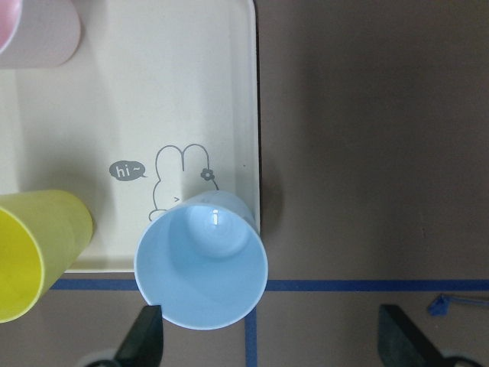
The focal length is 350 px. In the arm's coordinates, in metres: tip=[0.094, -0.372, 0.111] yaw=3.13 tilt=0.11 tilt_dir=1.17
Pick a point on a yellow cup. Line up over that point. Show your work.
Yellow cup: at (30, 253)
Going straight down, the gripper lands at: (271, 269)
Offset right in the picture ≈ -0.180 m
Offset up in the picture ≈ -0.013 m (measured parallel to the ground, though from here the point appears above the landing spot)
Picture right, in the arm's axes = (cos(yaw), sin(yaw)) = (cos(3.13), sin(3.13)) = (-1.000, 0.012)
Picture up, in the arm's axes = (-sin(yaw), cos(yaw)) = (-0.012, -1.000)
Move = offset right × picture right + offset up × picture up = -0.180 × (-1.000, 0.012) + (-0.013) × (-0.012, -1.000) = (0.180, 0.011) m
New position = tip + move = (0.094, -0.372) + (0.180, 0.011) = (0.274, -0.361) m
Length of the move = √(0.180² + 0.011²) = 0.180 m
Lined up before the move (within 0.02 m)? 0.180 ≥ 0.02, so no
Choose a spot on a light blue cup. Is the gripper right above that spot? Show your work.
Light blue cup: at (200, 261)
Going straight down, the gripper lands at: (271, 269)
Offset right in the picture ≈ -0.051 m
Offset up in the picture ≈ -0.020 m (measured parallel to the ground, though from here the point appears above the landing spot)
Picture right, in the arm's axes = (cos(yaw), sin(yaw)) = (cos(3.13), sin(3.13)) = (-1.000, 0.012)
Picture up, in the arm's axes = (-sin(yaw), cos(yaw)) = (-0.012, -1.000)
Move = offset right × picture right + offset up × picture up = -0.051 × (-1.000, 0.012) + (-0.020) × (-0.012, -1.000) = (0.051, 0.019) m
New position = tip + move = (0.094, -0.372) + (0.051, 0.019) = (0.145, -0.353) m
Length of the move = √(0.051² + 0.019²) = 0.054 m
Lined up (within 0.02 m)? 0.054 ≥ 0.02, so no
